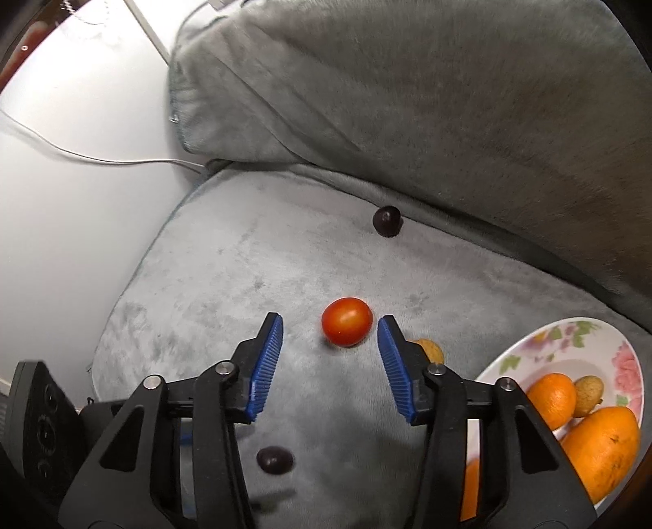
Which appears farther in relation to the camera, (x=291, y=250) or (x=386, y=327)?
(x=291, y=250)

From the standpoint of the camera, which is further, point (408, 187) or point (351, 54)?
point (408, 187)

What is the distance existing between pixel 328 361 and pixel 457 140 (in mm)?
161

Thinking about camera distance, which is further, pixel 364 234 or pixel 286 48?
pixel 364 234

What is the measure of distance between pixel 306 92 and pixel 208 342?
0.224 metres

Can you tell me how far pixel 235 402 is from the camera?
63 mm

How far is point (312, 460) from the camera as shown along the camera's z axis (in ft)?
0.428

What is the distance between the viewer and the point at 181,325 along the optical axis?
223mm

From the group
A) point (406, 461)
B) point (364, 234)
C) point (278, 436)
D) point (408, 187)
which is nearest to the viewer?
point (406, 461)

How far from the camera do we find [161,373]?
20.0cm

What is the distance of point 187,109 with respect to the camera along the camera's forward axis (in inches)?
9.40

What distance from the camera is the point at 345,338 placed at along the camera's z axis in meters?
0.153

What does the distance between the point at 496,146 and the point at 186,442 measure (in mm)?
260

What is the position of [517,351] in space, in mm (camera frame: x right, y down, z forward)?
(104, 52, 101)

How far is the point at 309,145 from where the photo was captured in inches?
8.59

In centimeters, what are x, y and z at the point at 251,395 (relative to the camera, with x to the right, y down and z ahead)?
(-2.3, 4.3, 6.6)

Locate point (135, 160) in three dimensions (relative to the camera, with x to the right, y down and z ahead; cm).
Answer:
(-27.1, -13.6, 25.9)

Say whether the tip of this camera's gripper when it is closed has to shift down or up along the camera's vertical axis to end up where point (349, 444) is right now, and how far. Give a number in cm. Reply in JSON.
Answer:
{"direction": "down", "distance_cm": 8.8}

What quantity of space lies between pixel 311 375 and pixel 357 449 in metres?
0.064

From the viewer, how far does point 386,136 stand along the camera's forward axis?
0.144 meters

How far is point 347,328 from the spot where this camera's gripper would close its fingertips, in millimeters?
26

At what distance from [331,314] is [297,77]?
0.533ft

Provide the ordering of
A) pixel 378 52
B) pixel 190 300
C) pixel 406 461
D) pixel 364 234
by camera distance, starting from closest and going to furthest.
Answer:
pixel 378 52, pixel 406 461, pixel 364 234, pixel 190 300

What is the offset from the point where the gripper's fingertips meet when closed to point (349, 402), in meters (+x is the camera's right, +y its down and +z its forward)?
(0.014, 0.061, 0.017)

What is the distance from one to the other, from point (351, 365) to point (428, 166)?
140 mm

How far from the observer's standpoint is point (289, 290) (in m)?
0.205

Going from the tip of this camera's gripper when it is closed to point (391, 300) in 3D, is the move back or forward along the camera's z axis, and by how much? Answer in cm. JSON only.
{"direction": "forward", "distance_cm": 4.3}
